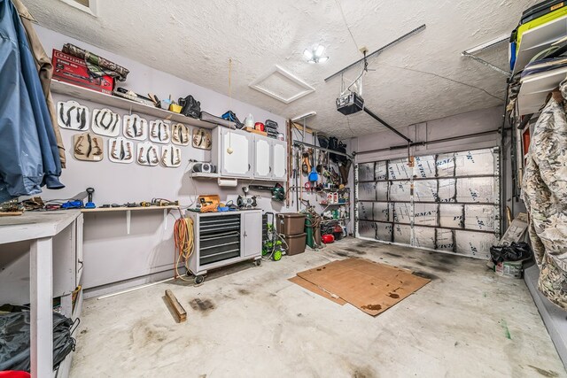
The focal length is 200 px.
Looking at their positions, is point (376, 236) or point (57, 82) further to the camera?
point (376, 236)

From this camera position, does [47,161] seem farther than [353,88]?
No

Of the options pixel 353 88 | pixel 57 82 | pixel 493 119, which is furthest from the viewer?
pixel 493 119

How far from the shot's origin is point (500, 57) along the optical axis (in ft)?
8.50

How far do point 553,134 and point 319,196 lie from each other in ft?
14.4

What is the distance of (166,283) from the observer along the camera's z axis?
2.86m

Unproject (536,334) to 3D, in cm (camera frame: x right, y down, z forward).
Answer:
(232, 133, 184)

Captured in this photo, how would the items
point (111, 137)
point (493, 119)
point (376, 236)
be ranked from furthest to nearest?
point (376, 236) → point (493, 119) → point (111, 137)

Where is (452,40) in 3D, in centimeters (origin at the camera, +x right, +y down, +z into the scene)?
(197, -174, 234)

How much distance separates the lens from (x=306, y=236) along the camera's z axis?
4.72 metres

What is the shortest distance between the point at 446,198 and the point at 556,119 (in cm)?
368

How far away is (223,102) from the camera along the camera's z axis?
12.3ft

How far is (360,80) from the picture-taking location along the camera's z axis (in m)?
2.85

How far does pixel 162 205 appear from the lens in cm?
273

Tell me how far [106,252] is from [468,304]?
4506 mm

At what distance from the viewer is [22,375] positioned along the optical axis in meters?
0.93

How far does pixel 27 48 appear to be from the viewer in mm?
1006

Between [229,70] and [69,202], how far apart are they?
259cm

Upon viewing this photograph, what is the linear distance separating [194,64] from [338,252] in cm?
442

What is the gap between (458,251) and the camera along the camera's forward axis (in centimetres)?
459

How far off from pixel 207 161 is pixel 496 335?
413 centimetres

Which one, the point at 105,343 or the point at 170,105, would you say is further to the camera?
the point at 170,105

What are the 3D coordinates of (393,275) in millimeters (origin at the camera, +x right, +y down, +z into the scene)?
(1756, 1383, 3184)
